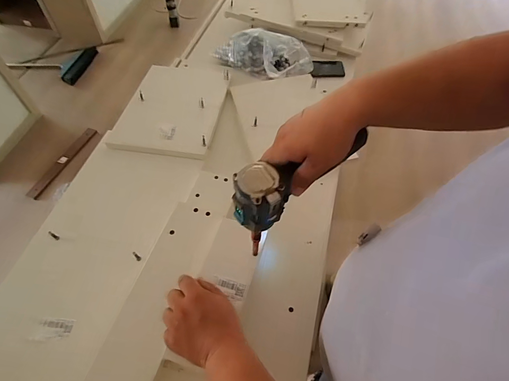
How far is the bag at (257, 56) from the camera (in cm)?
96.0
